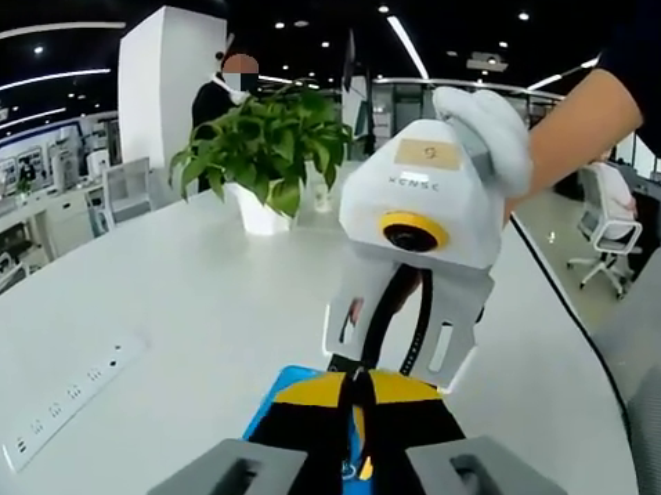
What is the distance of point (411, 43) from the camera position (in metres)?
3.85

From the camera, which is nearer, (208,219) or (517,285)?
(517,285)

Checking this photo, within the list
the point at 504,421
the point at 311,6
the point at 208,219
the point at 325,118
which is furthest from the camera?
the point at 311,6

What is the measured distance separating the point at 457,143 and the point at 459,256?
0.05 meters

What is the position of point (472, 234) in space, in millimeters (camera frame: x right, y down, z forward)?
(54, -5, 103)

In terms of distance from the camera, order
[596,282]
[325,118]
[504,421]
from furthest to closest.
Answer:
1. [596,282]
2. [325,118]
3. [504,421]

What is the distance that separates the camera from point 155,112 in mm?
2348

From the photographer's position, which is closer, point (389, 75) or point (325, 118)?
point (325, 118)

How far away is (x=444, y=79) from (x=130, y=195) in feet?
18.43

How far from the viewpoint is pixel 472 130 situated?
10.3 centimetres

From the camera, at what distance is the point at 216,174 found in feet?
1.88

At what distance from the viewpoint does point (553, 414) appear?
188 millimetres

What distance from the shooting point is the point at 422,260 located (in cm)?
14.1

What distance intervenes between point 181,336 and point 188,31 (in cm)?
342.0

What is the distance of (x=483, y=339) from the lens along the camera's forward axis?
31.0cm

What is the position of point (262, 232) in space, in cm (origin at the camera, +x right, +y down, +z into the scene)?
(-15.8, -3.3, 66.2)

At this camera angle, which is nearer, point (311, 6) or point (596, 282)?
point (596, 282)

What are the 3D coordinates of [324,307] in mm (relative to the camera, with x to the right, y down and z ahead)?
(-9, 83, 400)

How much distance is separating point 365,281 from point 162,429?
24.7cm

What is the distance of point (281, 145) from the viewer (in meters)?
0.48

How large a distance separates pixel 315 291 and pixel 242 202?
12.55 inches

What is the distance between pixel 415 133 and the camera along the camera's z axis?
10.7 cm

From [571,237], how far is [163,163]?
4353 millimetres
